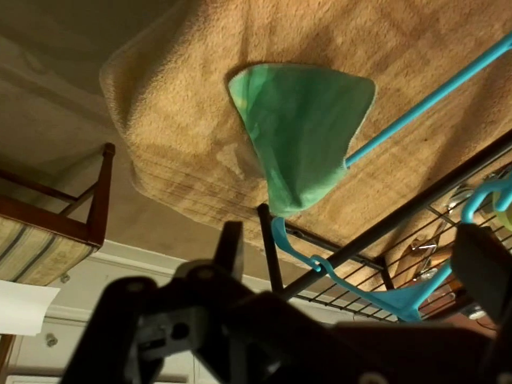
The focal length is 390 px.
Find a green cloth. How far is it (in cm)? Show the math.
Location: (302, 103)
Endpoints: (293, 64), (335, 184)
Size in pixels = √((335 - 293)² + (184 - 64)²) = 127 px
Physical size ≈ 12.7 cm
Distance from the camera = focal length · physical size / size in pixels = 390 · 12.7 / 127 = 39.0 cm
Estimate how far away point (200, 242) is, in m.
2.008
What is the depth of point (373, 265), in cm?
68.7
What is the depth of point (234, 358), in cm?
9.8
